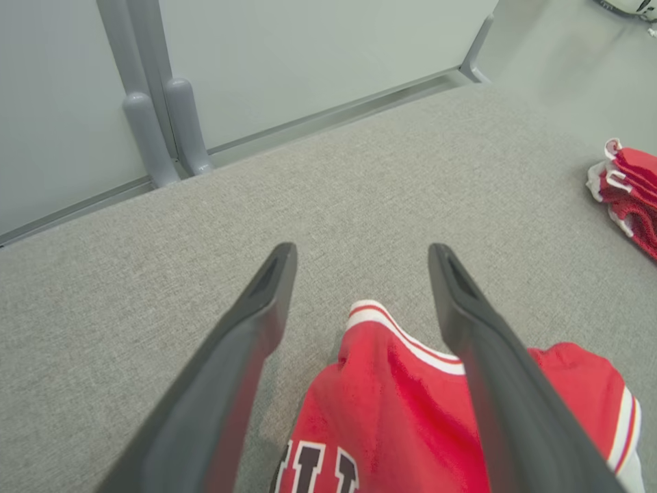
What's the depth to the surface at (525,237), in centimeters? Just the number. 27.9
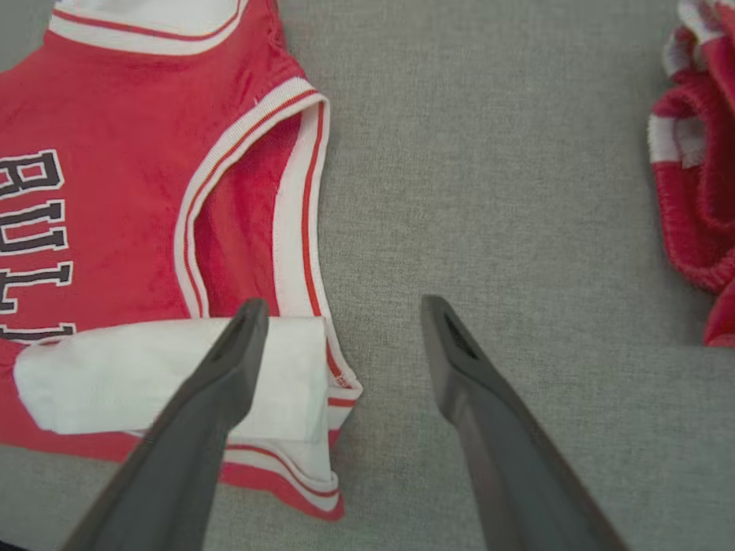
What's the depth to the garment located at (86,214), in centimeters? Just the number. 20.2
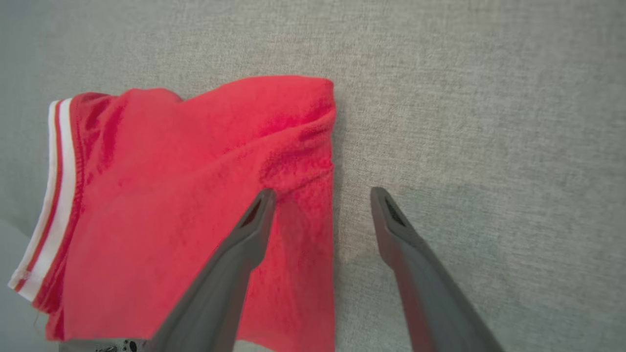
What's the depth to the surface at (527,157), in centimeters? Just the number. 10.9
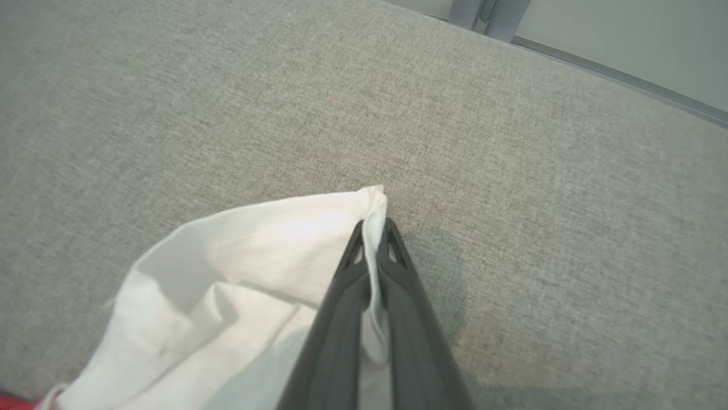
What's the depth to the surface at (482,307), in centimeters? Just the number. 10.2
